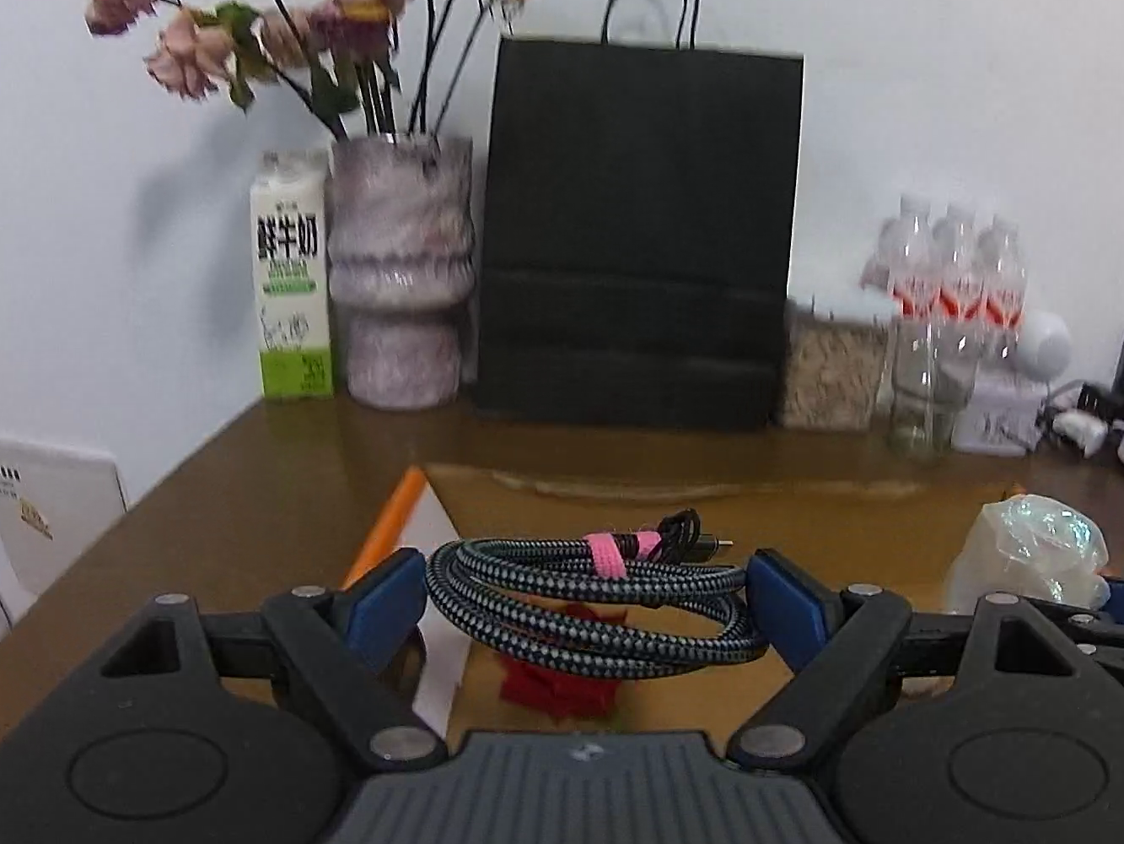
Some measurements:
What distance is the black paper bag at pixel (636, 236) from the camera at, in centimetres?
about 49.6 centimetres
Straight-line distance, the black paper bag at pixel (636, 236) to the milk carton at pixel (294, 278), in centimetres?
about 30.9 centimetres
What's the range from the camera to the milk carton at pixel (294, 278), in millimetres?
about 524 millimetres
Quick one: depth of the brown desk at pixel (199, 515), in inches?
about 14.2 inches
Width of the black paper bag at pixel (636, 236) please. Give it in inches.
about 10.0 inches
